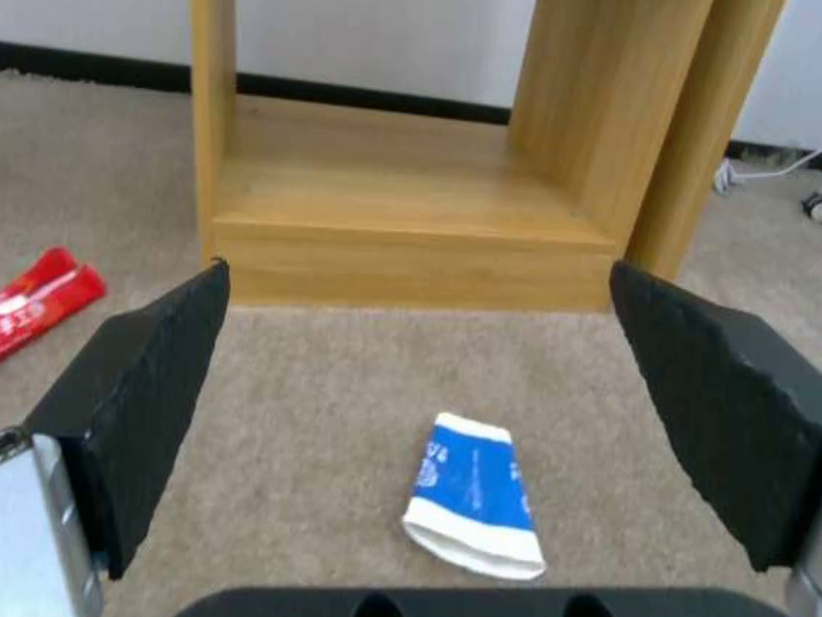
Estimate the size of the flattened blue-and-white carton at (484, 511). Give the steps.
Physical size: about 13.3 cm
Edge pixels: (465, 568), (510, 434)
Size in pixels = sqrt((510 - 465)^2 + (568 - 434)^2) = 141 px
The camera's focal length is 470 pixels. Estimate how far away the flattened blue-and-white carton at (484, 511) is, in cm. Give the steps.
Depth = focal length * physical size / size in pixels = 470 * 13.3 / 141 = 44.3 cm
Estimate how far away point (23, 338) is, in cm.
50.2
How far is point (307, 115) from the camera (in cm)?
85.2
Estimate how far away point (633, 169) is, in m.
0.657
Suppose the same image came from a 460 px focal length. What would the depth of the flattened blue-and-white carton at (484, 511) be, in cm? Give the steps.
Depth = focal length * physical size / size in pixels = 460 * 13.3 / 141 = 43.4 cm
